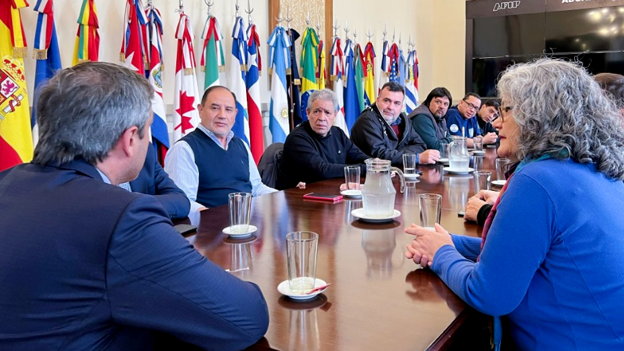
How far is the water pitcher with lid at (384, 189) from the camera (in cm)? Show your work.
Edges: (383, 159), (383, 219)
True size across the view ≈ 20.1 cm
Apparent size = 219 − 159 = 60 px
Focal length ≈ 550 px
Distance = focal length × true size / apparent size = 550 × 20.1 / 60 = 184.2 cm
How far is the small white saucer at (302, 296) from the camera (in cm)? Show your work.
Edges: (277, 287), (329, 285)
True size across the view ≈ 11.1 cm
Apparent size = √((329 − 277)² + (287 − 285)²) = 52 px
Distance = focal length × true size / apparent size = 550 × 11.1 / 52 = 117.4 cm
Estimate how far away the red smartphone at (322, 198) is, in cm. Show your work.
Edges: (303, 196), (342, 199)
True size across the view ≈ 16.6 cm
Apparent size = √((342 − 303)² + (199 − 196)²) = 39 px
Distance = focal length × true size / apparent size = 550 × 16.6 / 39 = 234.1 cm
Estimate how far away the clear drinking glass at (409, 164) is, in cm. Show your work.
Edges: (409, 153), (409, 174)
True size across the view ≈ 10.8 cm
Apparent size = 174 − 153 = 21 px
Distance = focal length × true size / apparent size = 550 × 10.8 / 21 = 282.9 cm
